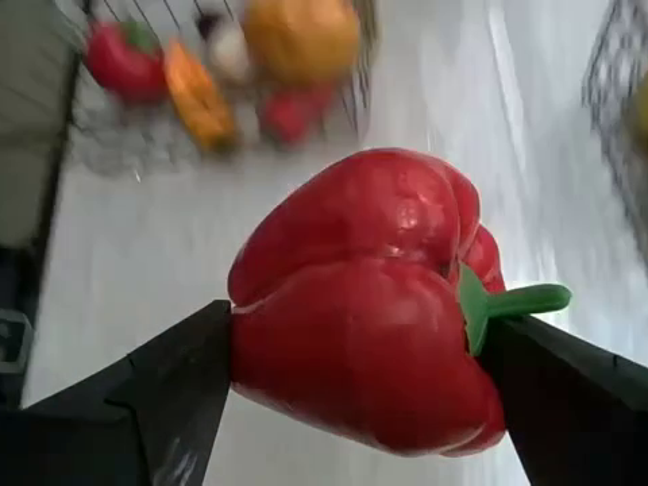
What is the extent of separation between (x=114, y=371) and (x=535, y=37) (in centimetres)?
42.3

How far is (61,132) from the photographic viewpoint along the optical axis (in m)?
0.45

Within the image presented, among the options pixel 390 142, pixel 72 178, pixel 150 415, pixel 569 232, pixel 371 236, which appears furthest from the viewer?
pixel 72 178

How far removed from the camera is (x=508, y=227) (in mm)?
328

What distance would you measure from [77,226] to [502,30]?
43.0cm

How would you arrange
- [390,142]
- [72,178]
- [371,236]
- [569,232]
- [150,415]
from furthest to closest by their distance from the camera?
[72,178]
[390,142]
[569,232]
[371,236]
[150,415]

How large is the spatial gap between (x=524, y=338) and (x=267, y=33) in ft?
1.05

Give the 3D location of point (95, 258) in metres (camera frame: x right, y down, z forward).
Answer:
(-0.212, 0.014, 0.394)

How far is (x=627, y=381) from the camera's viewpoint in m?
0.07

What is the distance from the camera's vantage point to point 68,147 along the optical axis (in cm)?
44.2

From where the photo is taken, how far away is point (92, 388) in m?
0.06

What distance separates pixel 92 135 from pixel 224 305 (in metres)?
0.42

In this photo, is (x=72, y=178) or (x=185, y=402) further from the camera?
(x=72, y=178)

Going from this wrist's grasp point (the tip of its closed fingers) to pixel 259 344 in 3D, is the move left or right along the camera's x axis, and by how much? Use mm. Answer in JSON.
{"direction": "left", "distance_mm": 21}

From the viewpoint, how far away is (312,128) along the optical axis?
1.284 feet

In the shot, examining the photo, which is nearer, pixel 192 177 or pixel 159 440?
pixel 159 440

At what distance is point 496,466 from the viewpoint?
0.28 meters

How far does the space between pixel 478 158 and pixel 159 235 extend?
11.04 inches

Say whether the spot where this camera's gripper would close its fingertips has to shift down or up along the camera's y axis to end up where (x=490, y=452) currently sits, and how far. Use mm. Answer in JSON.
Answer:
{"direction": "down", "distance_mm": 117}

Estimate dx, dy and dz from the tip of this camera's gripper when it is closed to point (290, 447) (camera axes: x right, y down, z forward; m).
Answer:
(-0.031, 0.127, 0.198)

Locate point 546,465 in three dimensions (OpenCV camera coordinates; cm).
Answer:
(4.0, 4.0, 8.0)

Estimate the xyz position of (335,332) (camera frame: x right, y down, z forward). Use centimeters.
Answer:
(0.2, 1.7, 8.2)

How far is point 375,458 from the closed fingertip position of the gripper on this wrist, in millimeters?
226

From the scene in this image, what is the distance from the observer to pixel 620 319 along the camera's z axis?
0.961ft

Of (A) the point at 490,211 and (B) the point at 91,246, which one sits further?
(B) the point at 91,246

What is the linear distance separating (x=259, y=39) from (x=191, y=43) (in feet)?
0.45

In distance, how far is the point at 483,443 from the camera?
92 mm
